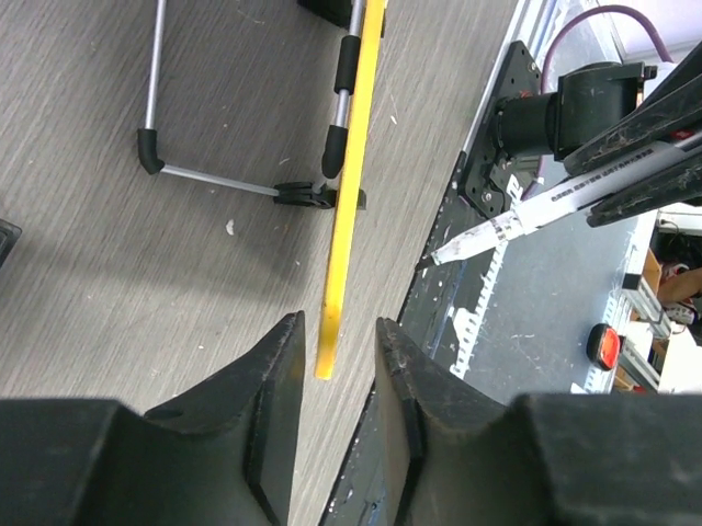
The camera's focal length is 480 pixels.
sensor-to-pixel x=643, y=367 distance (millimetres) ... 883
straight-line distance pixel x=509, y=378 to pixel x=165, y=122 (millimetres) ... 493
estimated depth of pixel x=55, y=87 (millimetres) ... 247
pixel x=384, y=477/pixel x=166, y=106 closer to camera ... pixel x=166, y=106
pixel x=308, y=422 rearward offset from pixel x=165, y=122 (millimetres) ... 98
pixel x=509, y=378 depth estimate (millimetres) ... 592
